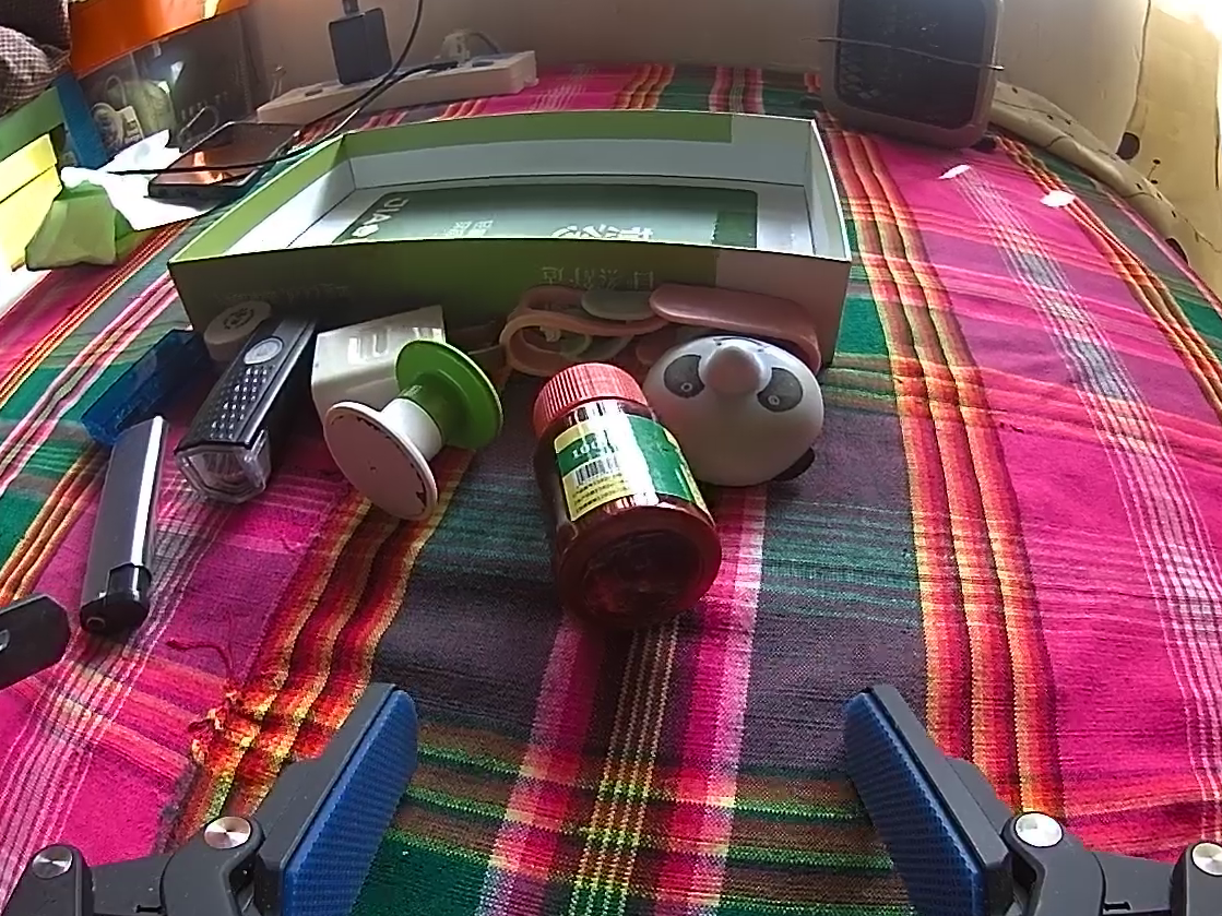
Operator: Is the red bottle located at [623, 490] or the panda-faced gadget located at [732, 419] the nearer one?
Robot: The red bottle
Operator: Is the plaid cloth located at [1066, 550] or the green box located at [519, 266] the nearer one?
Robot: The plaid cloth
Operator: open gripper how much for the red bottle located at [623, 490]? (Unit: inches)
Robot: Approx. 1.1 in
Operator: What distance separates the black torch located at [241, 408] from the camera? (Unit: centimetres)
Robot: Approx. 15.9 cm
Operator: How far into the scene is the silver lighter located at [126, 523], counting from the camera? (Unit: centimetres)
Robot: Approx. 15.1 cm
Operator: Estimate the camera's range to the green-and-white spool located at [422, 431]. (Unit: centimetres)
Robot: Approx. 14.9 cm
